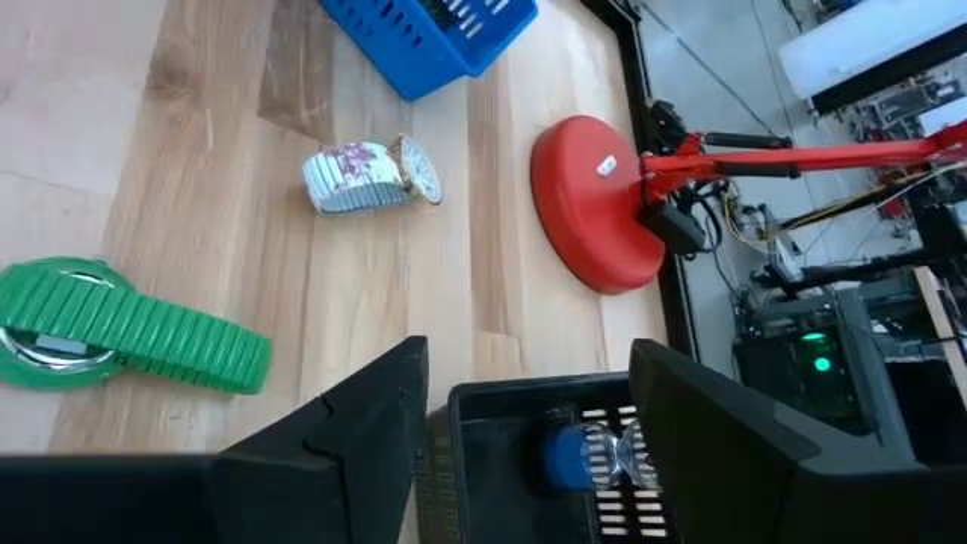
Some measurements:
Q1. Please say distance from gripper finger tip until the green watch seen at (129, 340). Use inches. No need to be exact.
A1. 5

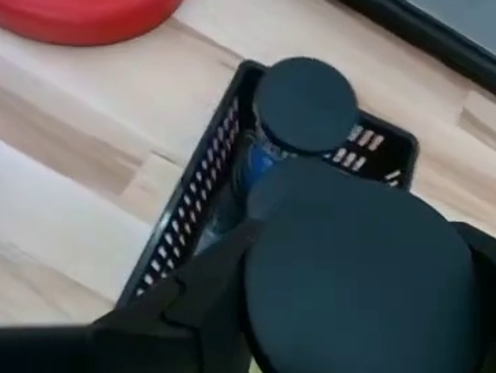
Q2. Please say distance from gripper finger tip until the black disc seen at (305, 105). Use inches. No need to be exact.
A2. 4

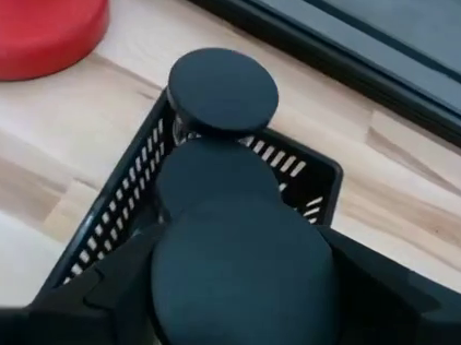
Q3. Please say distance from gripper finger tip until the black bin seen at (118, 216). Use inches. No need to be exact.
A3. 4

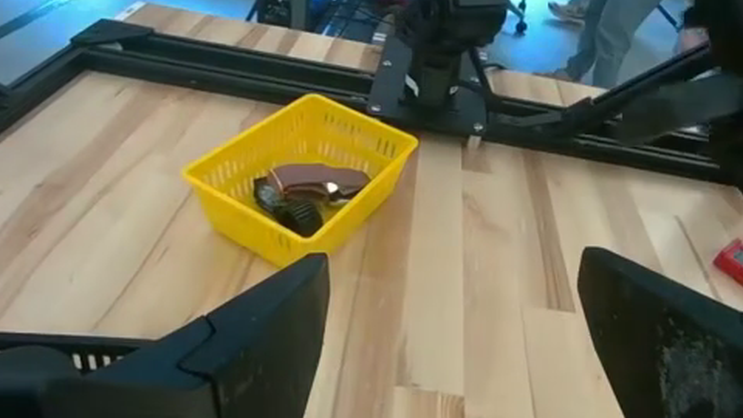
Q4. Please say distance from gripper finger tip until the brown block seen at (310, 185). Use inches. No need to be exact.
A4. 11

